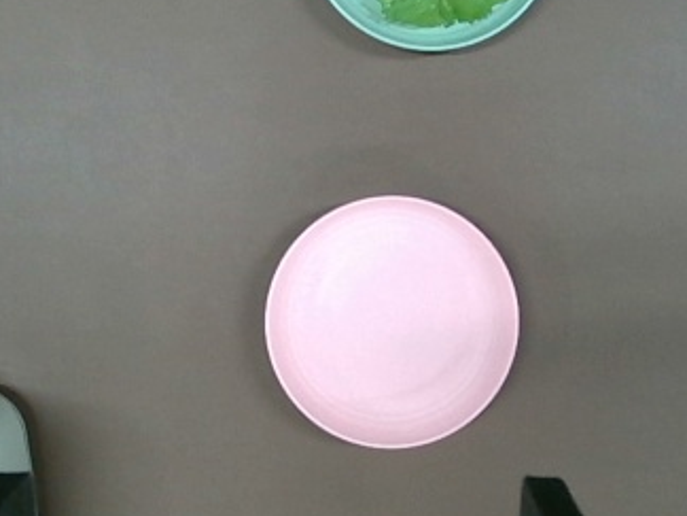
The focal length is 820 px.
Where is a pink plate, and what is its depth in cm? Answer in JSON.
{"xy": [391, 302], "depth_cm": 66.1}
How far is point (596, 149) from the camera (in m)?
0.661
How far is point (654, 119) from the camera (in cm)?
65.9
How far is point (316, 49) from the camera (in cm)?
65.7
